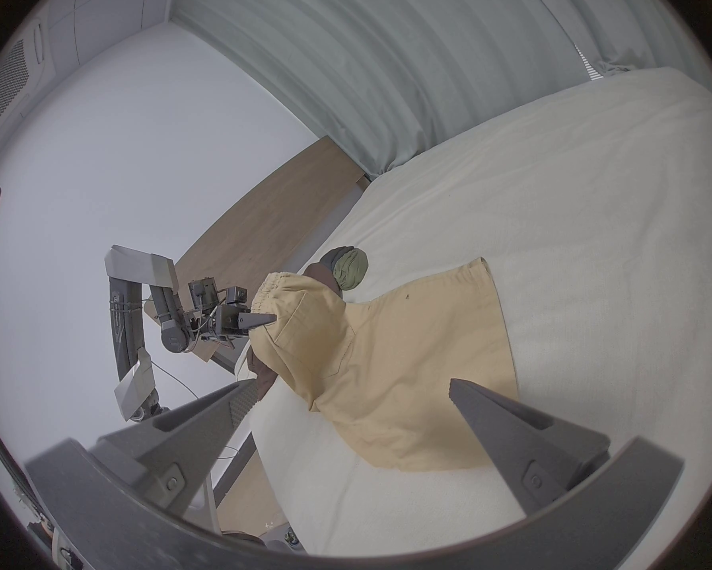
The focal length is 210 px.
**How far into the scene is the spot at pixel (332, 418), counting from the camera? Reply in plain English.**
The spot at pixel (332, 418) sits about 277 mm away.

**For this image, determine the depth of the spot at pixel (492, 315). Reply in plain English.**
The camera is 226 mm from the spot at pixel (492, 315).

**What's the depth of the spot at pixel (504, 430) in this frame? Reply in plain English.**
It's 53 mm away.

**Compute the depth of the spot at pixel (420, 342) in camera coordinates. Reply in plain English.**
It's roughly 281 mm from the lens.

